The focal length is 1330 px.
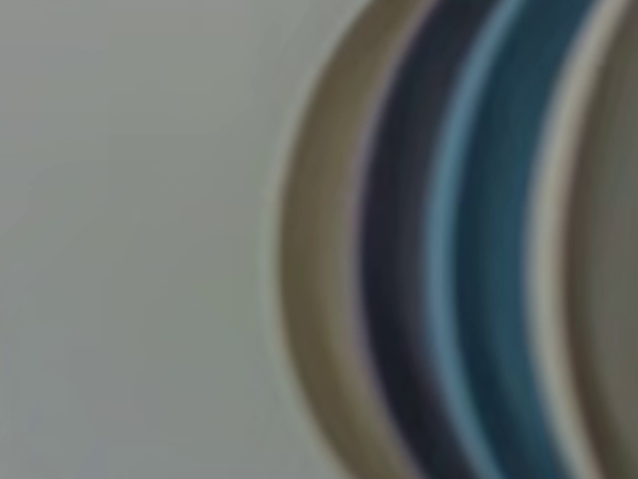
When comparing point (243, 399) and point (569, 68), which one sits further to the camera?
point (243, 399)

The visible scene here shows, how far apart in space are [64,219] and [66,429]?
0.071 m

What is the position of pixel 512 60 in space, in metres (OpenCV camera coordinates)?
(0.046, -0.043, 0.328)

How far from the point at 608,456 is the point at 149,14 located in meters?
0.245

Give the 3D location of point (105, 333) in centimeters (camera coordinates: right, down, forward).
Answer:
(-7.3, 3.2, 45.2)

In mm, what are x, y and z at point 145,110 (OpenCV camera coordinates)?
(-60, -44, 463)

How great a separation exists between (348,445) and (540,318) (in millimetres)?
105

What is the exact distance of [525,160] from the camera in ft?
1.056

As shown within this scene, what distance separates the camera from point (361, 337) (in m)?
0.347

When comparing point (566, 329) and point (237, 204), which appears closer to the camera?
point (566, 329)

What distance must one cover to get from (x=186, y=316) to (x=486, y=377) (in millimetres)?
171

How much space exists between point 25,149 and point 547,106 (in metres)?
0.193

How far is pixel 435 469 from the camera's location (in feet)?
1.151

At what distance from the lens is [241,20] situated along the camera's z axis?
0.481 meters

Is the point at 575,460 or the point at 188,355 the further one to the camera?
the point at 188,355

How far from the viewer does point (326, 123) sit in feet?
1.225

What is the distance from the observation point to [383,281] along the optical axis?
0.345 meters

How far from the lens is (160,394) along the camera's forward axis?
459mm

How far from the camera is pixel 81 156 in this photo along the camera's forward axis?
17.77 inches

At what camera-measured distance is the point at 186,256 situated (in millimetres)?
467

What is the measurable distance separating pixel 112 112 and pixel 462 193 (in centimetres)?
17.5
